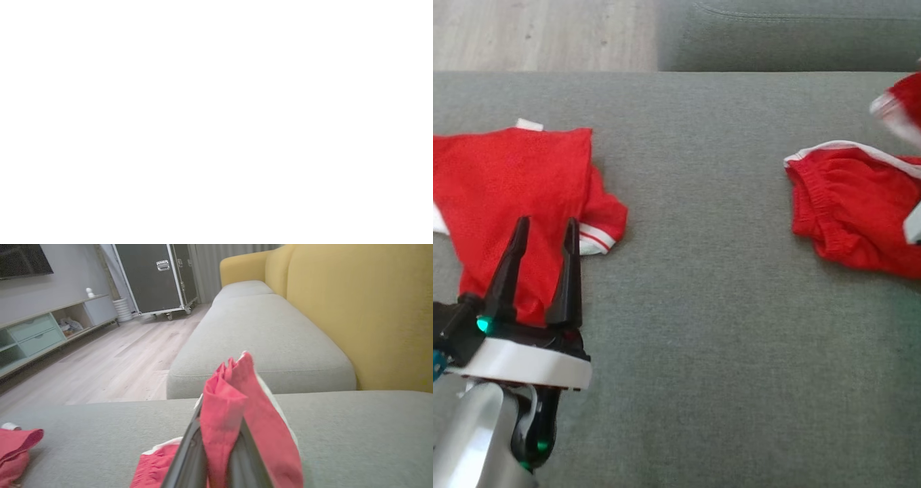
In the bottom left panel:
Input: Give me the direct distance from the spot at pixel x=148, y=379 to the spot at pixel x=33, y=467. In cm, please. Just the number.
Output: 95
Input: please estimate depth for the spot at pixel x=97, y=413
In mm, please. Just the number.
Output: 347
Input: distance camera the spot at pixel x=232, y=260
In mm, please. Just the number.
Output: 2178
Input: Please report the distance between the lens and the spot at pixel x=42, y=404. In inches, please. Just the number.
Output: 44
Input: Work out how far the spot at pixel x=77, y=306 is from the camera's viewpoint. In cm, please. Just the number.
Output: 206
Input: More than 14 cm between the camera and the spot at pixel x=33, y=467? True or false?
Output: true
